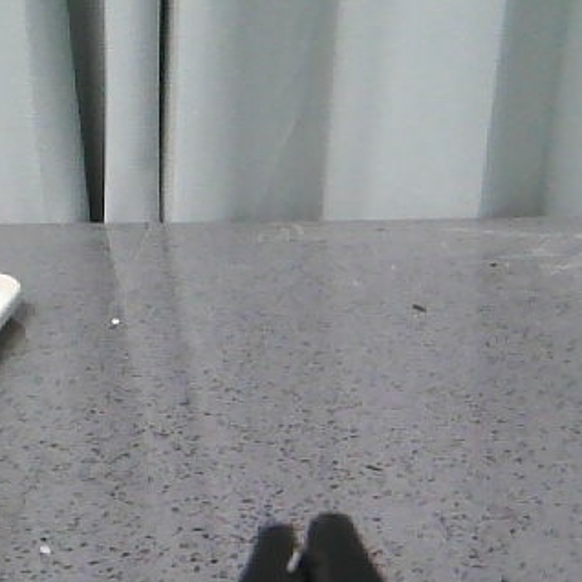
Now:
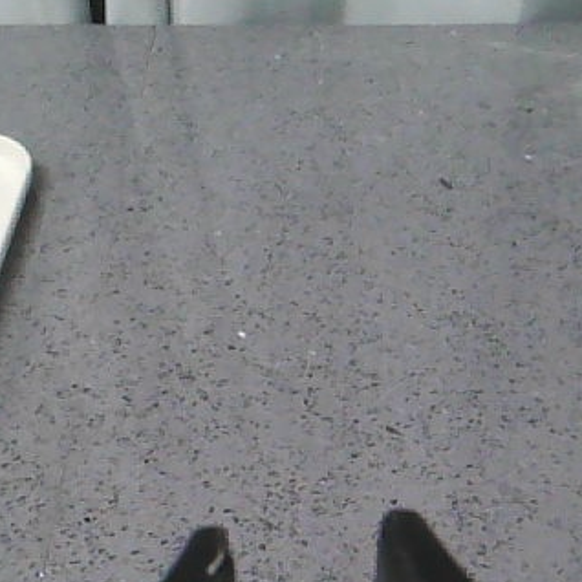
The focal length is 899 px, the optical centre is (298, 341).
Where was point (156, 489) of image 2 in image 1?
[121, 514]
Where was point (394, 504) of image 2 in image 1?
[370, 520]
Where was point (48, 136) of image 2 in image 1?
[39, 285]
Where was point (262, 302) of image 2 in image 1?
[239, 384]
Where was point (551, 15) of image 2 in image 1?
[509, 213]
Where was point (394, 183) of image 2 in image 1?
[369, 309]
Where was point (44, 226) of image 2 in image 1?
[27, 338]
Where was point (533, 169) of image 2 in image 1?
[501, 298]
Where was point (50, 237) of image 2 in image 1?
[32, 345]
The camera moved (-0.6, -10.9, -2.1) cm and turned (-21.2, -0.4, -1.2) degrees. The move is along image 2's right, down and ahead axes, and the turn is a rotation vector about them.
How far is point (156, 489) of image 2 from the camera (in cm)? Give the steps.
In image 1: (121, 514)
Lens distortion: small
Corrected for the turn = (121, 514) rotated by (21.2, 0.4, 1.2) degrees = (128, 174)
Disparity in y = 174 - 489 = -315 px
Pixels from centre = 174 - 341 = -167 px
Depth = (focal length × move down - pixels from centre × move ahead) / disparity = (899 × (-10.9) - (-167) × (-2.1)) / (-315) = (-9799.1 - 350.7) / (-315) = -10149.8 / (-315) = 32.2 cm
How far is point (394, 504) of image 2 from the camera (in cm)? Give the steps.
In image 1: (370, 520)
Lens distortion: small
Corrected for the turn = (370, 520) rotated by (21.2, 0.4, 1.2) degrees = (376, 185)
Disparity in y = 185 - 504 = -319 px
Pixels from centre = 185 - 341 = -156 px
Depth = (focal length × move down - pixels from centre × move ahead) / disparity = (899 × (-10.9) - (-156) × (-2.1)) / (-319) = (-9799.1 - 327.6) / (-319) = -10126.7 / (-319) = 31.7 cm
